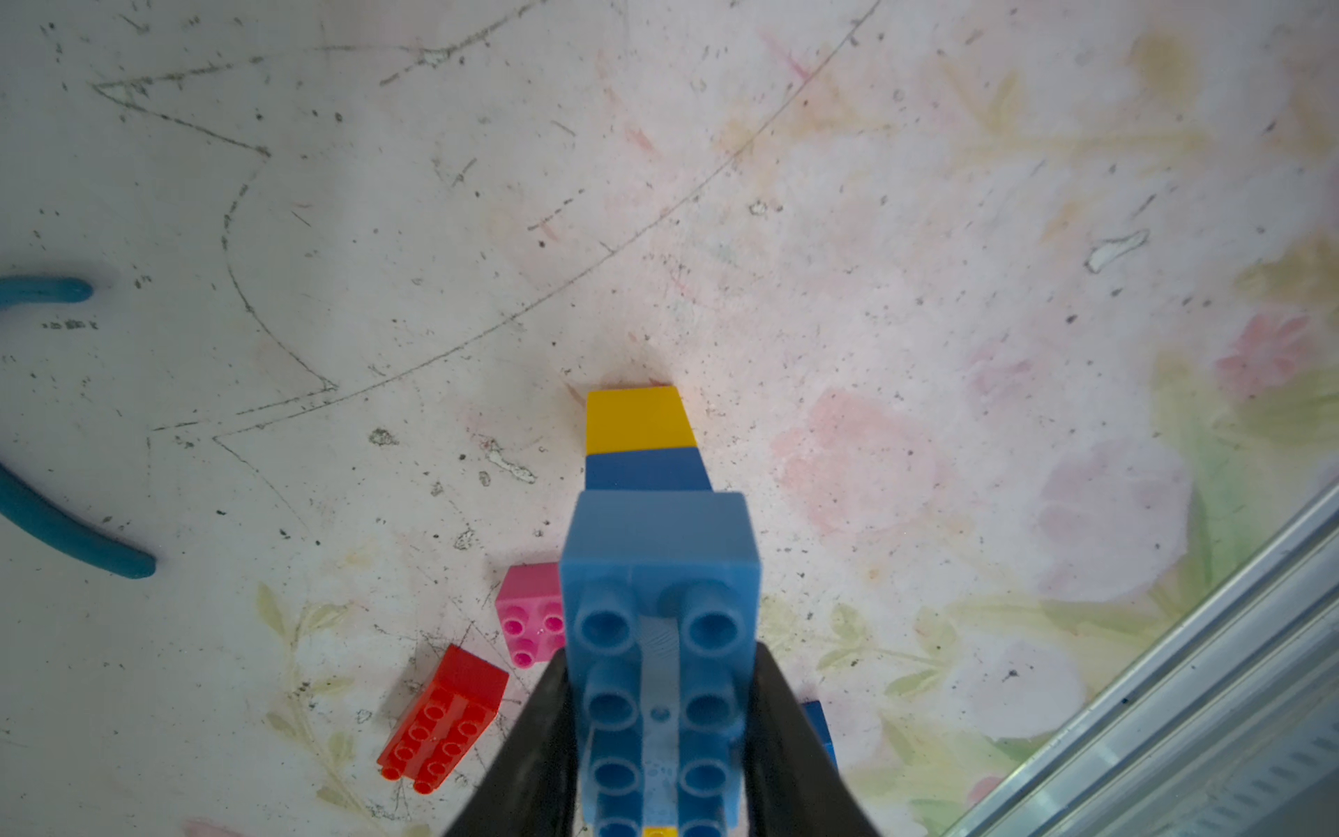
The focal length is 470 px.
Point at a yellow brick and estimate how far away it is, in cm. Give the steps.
Location: (634, 420)
Opposite edges: (587, 423), (686, 415)
Size in the image = √((686 - 587)² + (423 - 415)²) = 99 px
Actual size ≈ 3.1 cm
Distance from the camera = focal length · actual size / size in the image = 470 · 3.1 / 99 = 14.7 cm
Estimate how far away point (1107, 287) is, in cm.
15.4
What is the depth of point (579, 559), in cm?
7.4
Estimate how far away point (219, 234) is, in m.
0.15
